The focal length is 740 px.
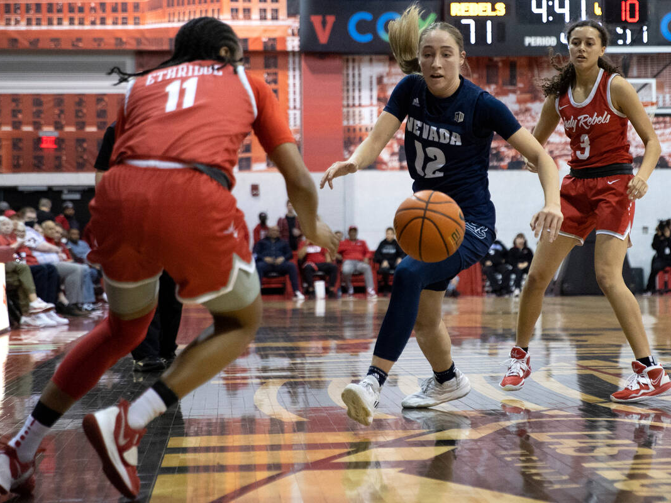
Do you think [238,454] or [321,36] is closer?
[238,454]

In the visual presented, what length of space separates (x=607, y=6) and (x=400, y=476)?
1386 cm

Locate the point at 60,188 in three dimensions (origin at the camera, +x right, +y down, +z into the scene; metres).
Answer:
(-6.49, -1.47, 17.34)

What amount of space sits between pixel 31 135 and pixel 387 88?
8.51 m

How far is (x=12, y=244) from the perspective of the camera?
925cm

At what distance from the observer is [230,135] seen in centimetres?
243

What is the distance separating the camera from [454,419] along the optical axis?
3.50m

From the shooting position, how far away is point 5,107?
56.6ft

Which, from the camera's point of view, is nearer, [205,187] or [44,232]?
[205,187]

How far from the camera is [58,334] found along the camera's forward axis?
781 cm

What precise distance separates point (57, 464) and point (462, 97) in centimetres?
238

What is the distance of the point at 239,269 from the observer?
2378mm

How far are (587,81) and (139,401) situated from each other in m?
3.24

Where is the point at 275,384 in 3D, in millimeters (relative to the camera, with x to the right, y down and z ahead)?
(-370, 816, 4510)

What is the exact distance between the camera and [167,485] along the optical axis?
249 cm

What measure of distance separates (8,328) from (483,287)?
10.4 m

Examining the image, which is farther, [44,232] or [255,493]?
[44,232]

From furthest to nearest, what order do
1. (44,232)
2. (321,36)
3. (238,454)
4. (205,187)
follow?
(321,36)
(44,232)
(238,454)
(205,187)

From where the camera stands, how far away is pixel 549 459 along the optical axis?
2738 mm

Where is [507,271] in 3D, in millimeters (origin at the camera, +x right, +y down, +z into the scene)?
(3688, 426, 15772)

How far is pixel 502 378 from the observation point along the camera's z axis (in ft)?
14.5

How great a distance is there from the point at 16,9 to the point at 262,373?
50.0 feet

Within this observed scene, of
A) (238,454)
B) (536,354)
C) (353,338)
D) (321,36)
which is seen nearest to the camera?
(238,454)
